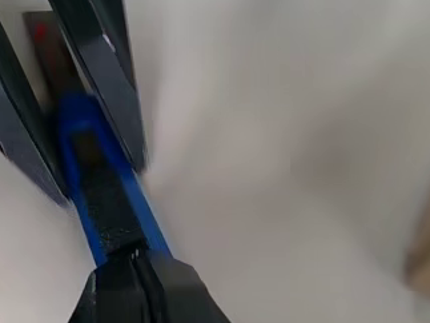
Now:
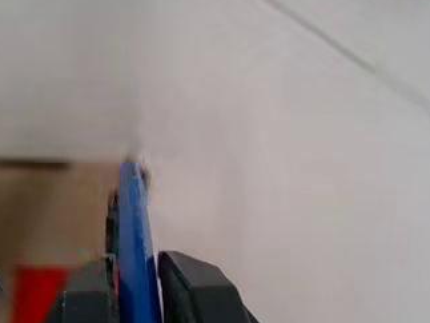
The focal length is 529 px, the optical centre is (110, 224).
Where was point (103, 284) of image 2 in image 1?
on the gripper
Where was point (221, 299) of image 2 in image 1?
on the gripper
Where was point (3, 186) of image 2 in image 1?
out of view
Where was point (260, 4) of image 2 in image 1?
out of view
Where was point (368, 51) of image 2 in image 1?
out of view
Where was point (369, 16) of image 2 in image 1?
out of view
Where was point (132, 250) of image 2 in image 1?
on the gripper
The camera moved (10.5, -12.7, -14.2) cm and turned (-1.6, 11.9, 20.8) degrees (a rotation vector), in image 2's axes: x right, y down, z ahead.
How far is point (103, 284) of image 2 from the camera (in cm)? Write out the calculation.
Match in image 1: it moves with the camera, so can't triangulate
Depth by eye ≈ 7.8 cm
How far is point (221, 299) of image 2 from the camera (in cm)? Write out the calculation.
Match in image 1: it moves with the camera, so can't triangulate
Depth by eye ≈ 7.4 cm
